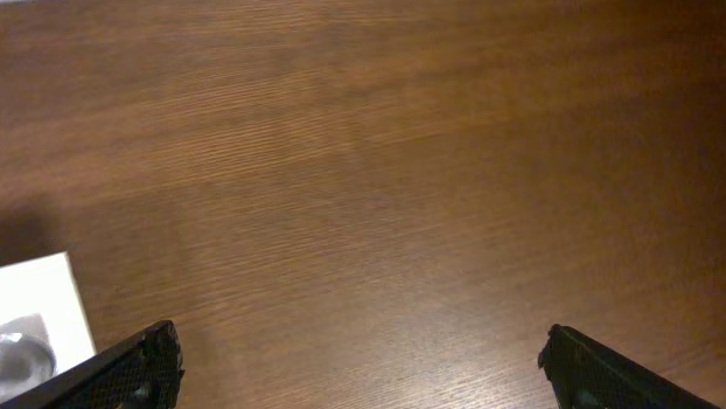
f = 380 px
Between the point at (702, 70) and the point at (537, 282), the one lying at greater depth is the point at (702, 70).
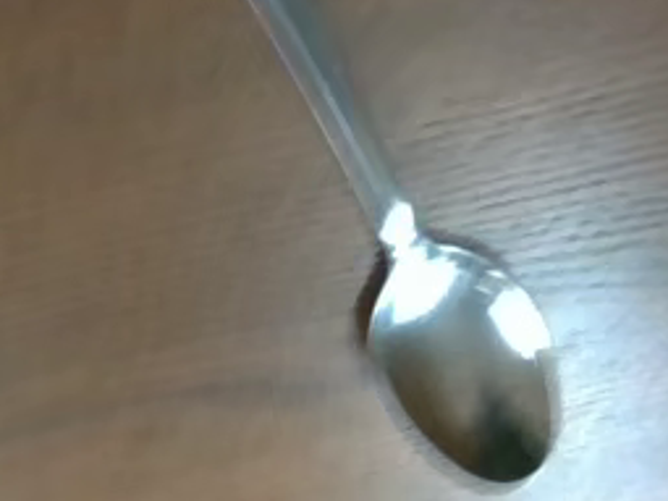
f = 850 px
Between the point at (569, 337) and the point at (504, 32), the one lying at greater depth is the point at (569, 337).
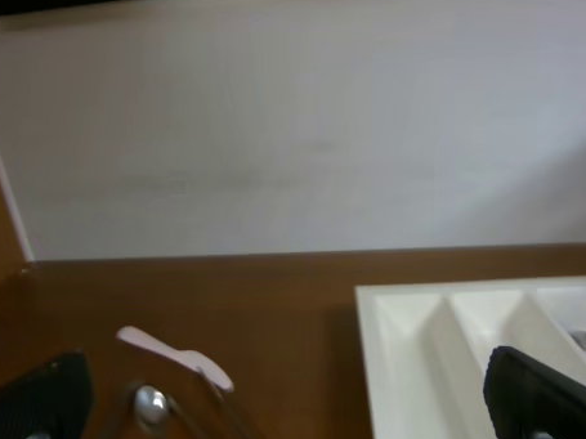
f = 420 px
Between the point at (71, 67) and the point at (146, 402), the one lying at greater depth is the point at (71, 67).
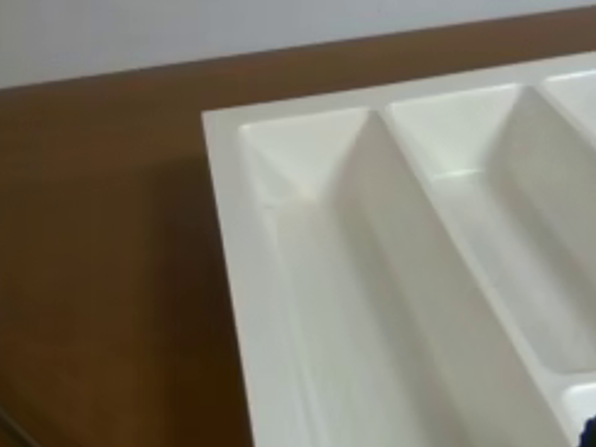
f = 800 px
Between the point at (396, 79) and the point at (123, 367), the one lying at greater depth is the point at (396, 79).
